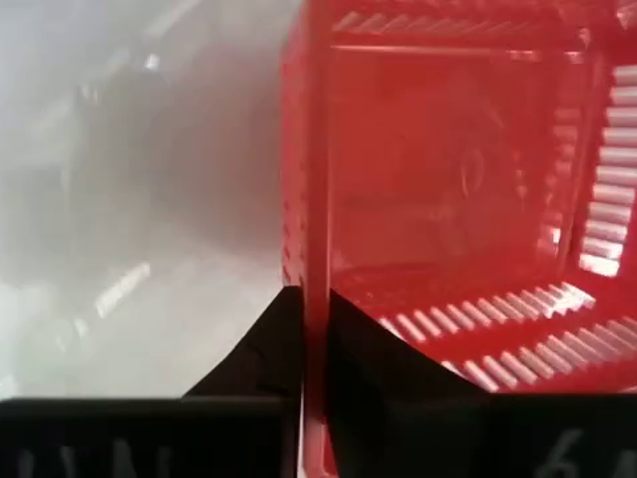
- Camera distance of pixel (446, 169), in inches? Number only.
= 7.0
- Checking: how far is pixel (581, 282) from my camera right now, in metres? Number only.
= 0.210
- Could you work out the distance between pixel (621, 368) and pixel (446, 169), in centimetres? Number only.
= 10.0
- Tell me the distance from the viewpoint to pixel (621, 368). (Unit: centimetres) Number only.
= 17.5
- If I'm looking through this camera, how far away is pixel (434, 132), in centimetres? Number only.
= 17.2
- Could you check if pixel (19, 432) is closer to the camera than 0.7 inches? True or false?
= False
